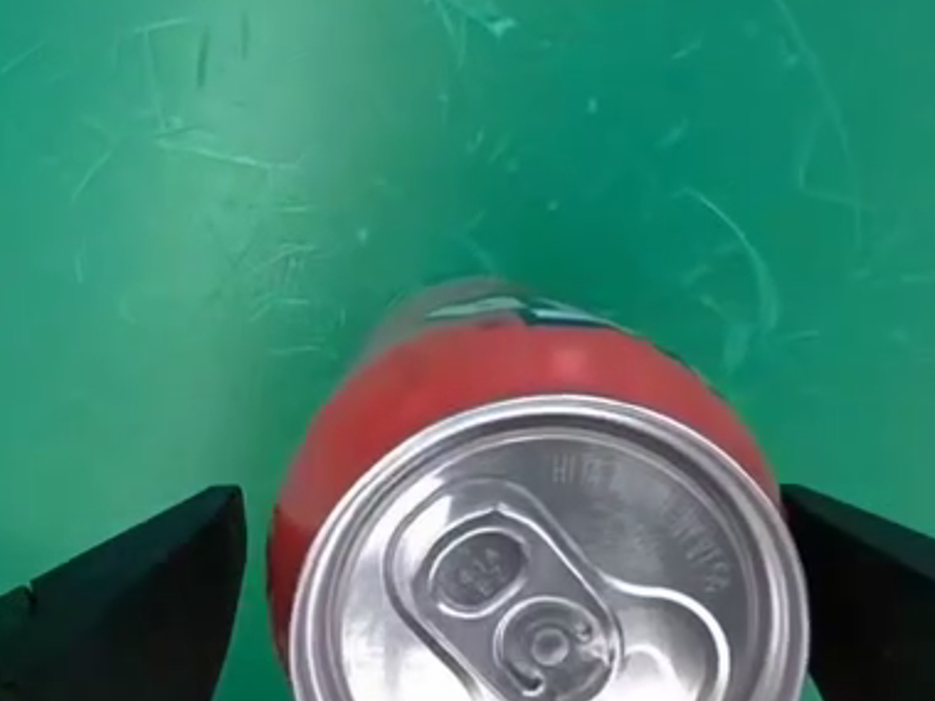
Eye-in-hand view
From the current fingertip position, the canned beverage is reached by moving 0.3 centimeters to the right, 0.1 centimeters down and 1.7 centimeters back.
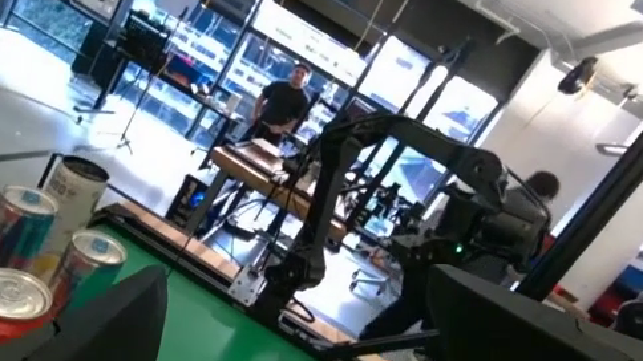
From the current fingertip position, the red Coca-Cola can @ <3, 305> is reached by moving 18.5 centimeters to the left, 10.5 centimeters down and 15.4 centimeters forward.
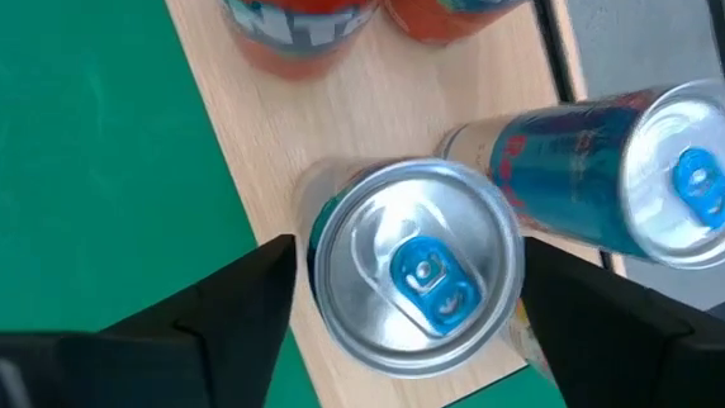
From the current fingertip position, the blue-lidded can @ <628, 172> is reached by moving 5.8 centimeters to the right, 2.0 centimeters up and 0.7 centimeters forward.
